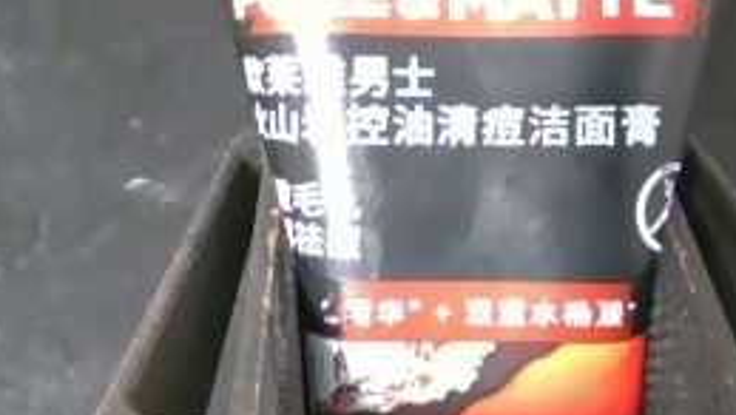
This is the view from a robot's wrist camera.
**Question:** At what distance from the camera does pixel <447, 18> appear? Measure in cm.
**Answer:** 8.4cm

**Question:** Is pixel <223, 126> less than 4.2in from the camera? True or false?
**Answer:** false

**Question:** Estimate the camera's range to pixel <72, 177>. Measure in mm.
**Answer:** 158mm

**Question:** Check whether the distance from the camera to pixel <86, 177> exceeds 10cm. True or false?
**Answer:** true

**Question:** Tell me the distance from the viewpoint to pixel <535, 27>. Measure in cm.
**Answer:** 8.4cm

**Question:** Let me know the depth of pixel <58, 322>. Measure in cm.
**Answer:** 16.9cm

